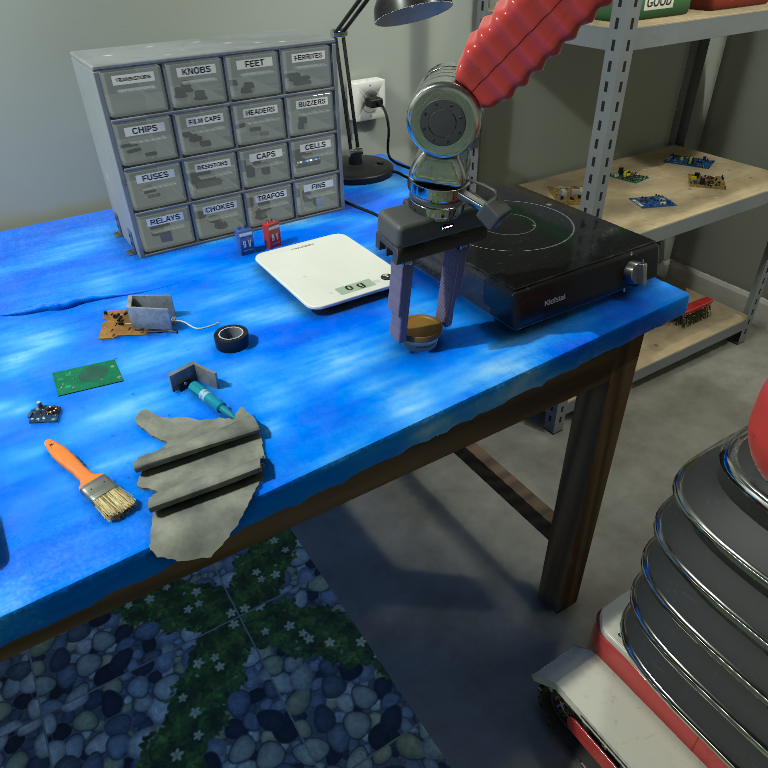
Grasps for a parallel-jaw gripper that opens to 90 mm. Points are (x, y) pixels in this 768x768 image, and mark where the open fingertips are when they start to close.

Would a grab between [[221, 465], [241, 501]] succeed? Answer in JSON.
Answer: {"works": true}

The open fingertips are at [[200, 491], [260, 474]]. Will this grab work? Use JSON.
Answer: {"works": false, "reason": "too_narrow"}

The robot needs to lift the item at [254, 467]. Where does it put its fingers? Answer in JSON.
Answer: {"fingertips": [[202, 471], [215, 512]]}

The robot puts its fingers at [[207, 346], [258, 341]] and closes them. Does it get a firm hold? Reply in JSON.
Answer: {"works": true}

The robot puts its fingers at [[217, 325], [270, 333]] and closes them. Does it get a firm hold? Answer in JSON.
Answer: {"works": false, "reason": "misses"}

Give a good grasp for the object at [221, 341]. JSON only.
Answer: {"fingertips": [[207, 346], [257, 338]]}

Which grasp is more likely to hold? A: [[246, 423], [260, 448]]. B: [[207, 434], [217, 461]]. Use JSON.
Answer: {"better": "B", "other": "off_balance"}

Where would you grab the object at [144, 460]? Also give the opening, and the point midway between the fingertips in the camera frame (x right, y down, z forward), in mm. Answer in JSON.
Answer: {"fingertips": [[182, 437], [214, 469]], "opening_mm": 70, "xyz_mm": [-199, 74, 691]}

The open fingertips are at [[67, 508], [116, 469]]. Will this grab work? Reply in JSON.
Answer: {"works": true}

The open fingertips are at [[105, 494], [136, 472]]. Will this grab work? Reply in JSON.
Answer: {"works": false, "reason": "finger_hits_object"}

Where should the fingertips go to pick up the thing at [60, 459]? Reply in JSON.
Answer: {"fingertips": [[66, 488], [100, 468]]}

